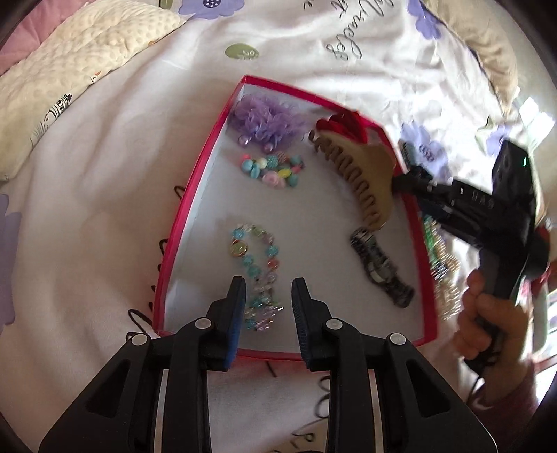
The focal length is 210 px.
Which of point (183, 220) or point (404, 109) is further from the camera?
point (404, 109)

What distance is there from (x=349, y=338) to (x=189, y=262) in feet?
0.33

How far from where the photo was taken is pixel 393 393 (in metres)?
0.04

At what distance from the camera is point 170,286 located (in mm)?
109

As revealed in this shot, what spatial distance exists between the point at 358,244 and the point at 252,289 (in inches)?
3.78

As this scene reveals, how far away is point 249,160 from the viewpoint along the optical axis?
6.86 inches

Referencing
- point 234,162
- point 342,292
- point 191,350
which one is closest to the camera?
point 191,350

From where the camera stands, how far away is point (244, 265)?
0.14m

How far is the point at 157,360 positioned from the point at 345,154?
8.33 inches

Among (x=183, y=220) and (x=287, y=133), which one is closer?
(x=183, y=220)

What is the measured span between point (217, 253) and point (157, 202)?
0.195ft

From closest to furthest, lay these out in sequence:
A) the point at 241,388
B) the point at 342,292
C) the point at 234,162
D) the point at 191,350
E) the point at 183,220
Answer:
1. the point at 191,350
2. the point at 241,388
3. the point at 183,220
4. the point at 342,292
5. the point at 234,162

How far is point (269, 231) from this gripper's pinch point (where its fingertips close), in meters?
0.04

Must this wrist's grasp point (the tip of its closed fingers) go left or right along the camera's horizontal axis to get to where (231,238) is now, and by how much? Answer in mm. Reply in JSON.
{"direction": "left", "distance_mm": 25}

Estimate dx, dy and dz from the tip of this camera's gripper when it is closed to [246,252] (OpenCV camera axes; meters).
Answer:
(-0.015, -0.019, 0.013)

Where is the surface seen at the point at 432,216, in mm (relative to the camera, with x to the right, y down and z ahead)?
(192, -15, 199)

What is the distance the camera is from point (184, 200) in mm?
121

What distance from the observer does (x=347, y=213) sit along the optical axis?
18.9 centimetres

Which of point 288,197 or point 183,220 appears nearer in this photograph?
point 183,220

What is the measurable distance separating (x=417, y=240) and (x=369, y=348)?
16.3 cm

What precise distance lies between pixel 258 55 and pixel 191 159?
0.26 meters

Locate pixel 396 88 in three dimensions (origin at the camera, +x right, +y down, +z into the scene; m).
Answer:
(0.275, -0.303, 0.327)

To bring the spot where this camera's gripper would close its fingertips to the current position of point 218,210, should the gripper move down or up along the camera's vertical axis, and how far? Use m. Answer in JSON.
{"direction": "up", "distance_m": 0.048}

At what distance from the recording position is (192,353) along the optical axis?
0.06 meters

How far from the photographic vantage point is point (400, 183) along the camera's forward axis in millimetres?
190

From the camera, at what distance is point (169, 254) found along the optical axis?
4.18 inches

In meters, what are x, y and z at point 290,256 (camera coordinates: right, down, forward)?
(0.015, 0.020, 0.152)
